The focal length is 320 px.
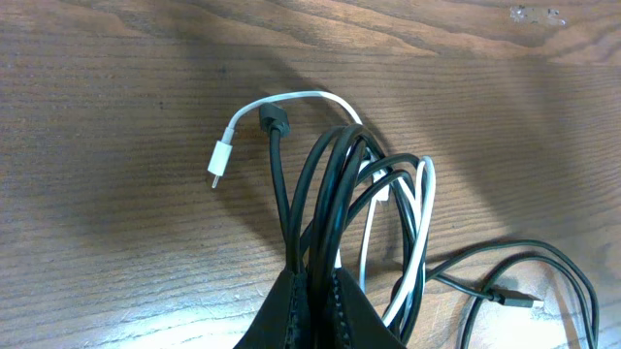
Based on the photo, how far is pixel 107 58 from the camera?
0.505 ft

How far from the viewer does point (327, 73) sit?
7.93 inches

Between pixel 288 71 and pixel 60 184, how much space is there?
13.0 cm

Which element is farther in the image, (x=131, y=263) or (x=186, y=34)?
(x=186, y=34)

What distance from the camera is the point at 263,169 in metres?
0.179

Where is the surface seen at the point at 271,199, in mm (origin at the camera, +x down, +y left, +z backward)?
(14, 24, -179)

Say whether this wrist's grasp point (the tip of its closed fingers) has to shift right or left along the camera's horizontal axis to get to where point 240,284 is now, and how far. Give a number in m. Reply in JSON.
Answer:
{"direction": "left", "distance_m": 0.038}

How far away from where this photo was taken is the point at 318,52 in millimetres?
200

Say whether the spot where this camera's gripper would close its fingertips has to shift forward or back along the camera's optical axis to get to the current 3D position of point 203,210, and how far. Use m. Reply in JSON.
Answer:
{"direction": "forward", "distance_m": 0.069}

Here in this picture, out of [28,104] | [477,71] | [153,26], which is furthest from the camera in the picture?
[477,71]

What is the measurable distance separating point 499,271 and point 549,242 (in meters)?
0.072

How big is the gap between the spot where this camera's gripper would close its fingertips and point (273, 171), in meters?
0.081

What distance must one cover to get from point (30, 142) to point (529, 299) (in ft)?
1.089

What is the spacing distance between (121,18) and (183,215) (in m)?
0.105

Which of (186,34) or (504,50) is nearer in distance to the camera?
(186,34)

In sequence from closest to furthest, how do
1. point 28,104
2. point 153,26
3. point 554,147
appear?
point 28,104 < point 153,26 < point 554,147

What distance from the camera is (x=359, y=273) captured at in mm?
195

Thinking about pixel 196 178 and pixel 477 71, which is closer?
pixel 196 178

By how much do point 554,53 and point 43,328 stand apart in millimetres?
429

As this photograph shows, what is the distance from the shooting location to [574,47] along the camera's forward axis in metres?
0.316

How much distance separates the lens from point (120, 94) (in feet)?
0.507

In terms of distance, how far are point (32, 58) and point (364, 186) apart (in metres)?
0.180

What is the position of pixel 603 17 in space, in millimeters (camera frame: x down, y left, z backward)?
(-173, -318, -343)

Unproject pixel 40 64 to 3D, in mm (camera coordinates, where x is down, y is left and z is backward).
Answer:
(-51, 126, -143)

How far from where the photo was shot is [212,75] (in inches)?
6.81

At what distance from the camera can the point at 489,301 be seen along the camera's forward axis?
0.770 ft

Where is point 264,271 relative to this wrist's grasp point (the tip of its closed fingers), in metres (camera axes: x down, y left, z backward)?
(0.019, 0.026, -0.078)
